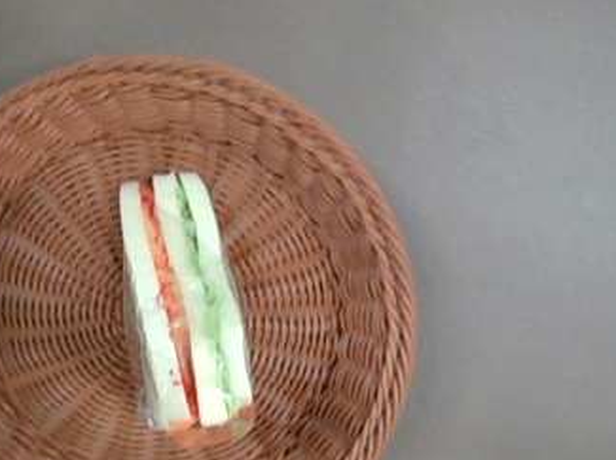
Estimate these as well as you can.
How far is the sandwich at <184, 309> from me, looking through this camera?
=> About 14.0 in
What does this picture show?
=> A wrapped sandwich with red and green fillings lies in a round brown wicker basket on a plain grey surface.
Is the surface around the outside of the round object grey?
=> Yes, the surface around it is grey.
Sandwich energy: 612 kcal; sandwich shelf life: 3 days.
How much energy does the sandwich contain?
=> 612 kcal
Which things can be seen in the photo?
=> A wrapped sandwich, a woven basket and a grey surface are in view.
